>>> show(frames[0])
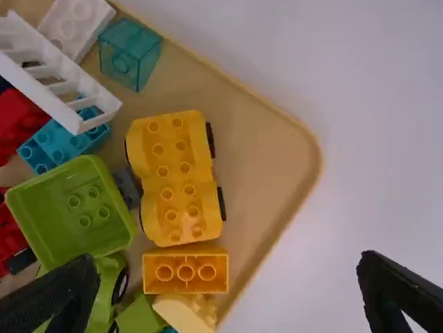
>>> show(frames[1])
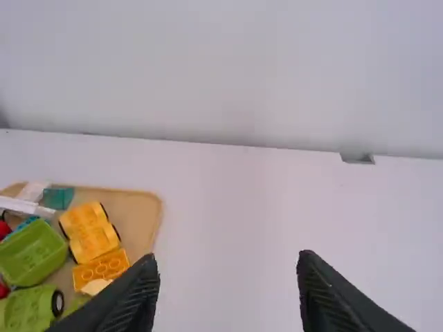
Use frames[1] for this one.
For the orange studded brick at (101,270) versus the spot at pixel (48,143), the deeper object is the spot at pixel (48,143).
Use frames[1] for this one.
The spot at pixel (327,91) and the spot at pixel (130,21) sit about 37cm from each other.
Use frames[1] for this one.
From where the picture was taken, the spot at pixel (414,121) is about 53cm away.
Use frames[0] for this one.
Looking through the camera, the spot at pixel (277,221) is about 23cm away.
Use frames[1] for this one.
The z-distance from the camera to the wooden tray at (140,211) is 43cm.
